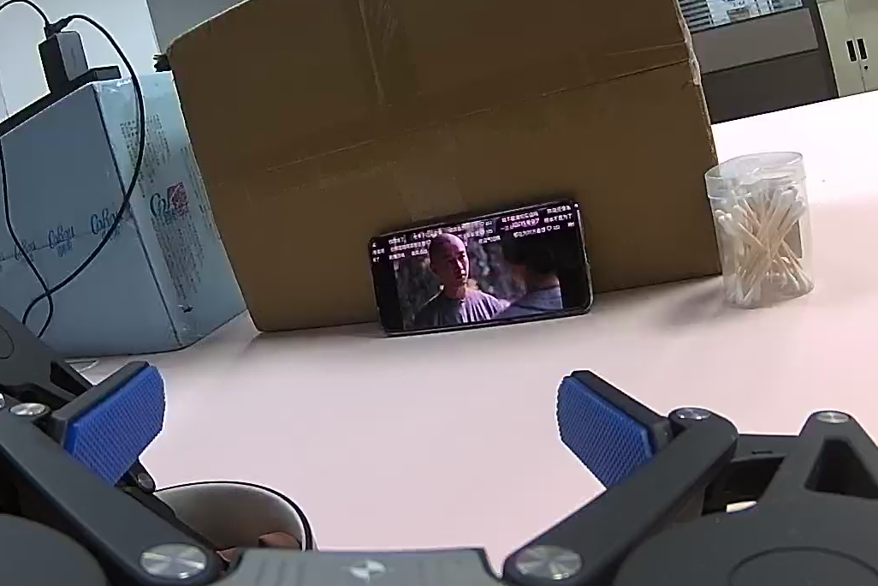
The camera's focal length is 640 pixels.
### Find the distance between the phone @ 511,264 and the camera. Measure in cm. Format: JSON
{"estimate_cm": 42.1}

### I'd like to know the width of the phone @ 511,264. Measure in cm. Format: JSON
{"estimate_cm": 7.5}

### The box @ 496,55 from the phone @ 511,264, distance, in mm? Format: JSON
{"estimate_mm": 139}

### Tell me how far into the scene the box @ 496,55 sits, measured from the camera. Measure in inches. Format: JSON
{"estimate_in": 16.0}

